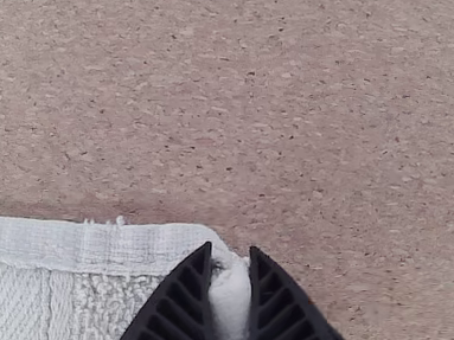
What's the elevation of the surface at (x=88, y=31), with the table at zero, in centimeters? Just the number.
0.0
